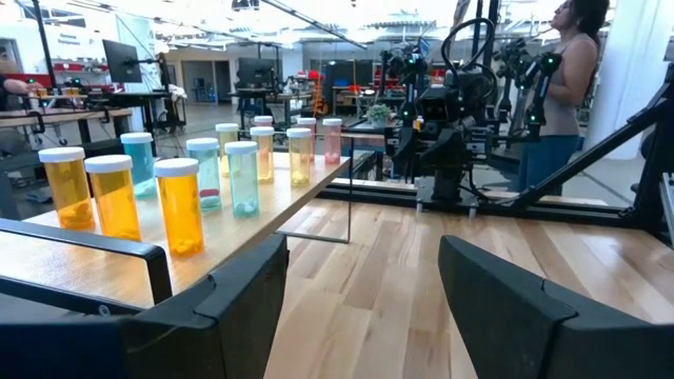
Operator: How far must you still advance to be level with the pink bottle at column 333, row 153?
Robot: Approx. 15.7 inches
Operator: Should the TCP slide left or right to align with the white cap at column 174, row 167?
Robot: Left
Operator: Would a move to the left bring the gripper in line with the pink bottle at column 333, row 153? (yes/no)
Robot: Yes
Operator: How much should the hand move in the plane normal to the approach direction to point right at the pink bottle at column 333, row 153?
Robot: 0.8 inches to the left, then 2.5 inches down
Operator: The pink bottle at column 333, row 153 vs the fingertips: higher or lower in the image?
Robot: Higher
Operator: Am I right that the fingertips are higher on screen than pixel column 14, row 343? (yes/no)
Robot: Yes
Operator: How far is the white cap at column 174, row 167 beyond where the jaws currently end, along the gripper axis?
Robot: Approx. 4.0 inches
